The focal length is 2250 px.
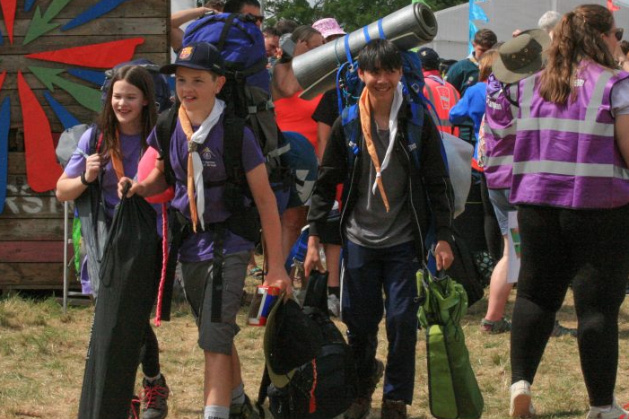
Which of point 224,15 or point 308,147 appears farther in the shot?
point 308,147

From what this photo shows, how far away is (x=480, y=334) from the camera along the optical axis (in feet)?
47.9

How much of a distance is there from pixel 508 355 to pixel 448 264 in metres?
3.44

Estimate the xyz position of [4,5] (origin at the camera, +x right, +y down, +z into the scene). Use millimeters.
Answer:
(-2247, -1479, 16324)

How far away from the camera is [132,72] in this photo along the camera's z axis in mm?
9951

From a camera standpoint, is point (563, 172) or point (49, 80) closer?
point (563, 172)

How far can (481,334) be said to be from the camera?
14.6 m

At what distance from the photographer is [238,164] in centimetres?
894

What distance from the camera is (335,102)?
45.2ft

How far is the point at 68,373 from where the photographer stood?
1265cm

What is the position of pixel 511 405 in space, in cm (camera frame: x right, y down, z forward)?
(91, 90, 1038)

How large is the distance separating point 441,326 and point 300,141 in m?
2.56

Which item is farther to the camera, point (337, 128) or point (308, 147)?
point (308, 147)

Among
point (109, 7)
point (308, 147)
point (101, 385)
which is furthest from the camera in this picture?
point (109, 7)

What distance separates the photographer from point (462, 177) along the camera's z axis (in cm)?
1056

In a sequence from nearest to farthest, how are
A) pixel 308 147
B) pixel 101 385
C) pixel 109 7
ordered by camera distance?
pixel 101 385
pixel 308 147
pixel 109 7

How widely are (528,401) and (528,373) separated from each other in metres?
0.23

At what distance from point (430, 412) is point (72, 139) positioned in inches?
87.9

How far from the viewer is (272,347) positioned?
939cm

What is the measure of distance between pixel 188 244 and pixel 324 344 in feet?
3.72

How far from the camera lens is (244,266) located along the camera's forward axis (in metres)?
9.09

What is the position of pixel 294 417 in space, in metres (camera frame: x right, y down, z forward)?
(-0.09, 0.92, 9.95)

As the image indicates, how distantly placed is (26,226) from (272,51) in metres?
4.29
